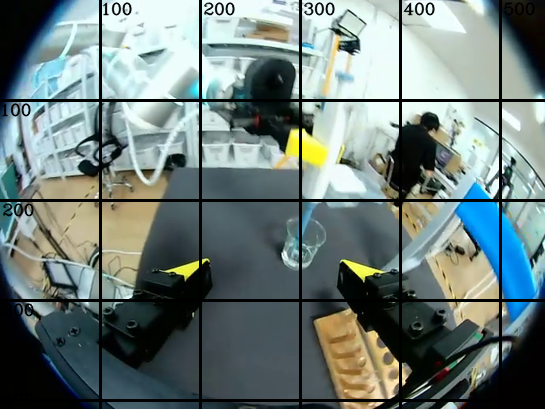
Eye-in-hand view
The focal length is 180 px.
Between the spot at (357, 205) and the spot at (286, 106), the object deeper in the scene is the spot at (357, 205).
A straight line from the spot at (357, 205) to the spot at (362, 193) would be 5 cm long.
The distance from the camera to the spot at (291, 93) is 22 cm.
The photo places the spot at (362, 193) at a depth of 46 cm.
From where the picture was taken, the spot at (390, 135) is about 183 cm away.
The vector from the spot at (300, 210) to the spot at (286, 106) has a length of 28 cm.
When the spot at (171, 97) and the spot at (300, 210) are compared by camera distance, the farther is the spot at (300, 210).
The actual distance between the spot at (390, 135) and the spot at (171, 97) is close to 236 cm.
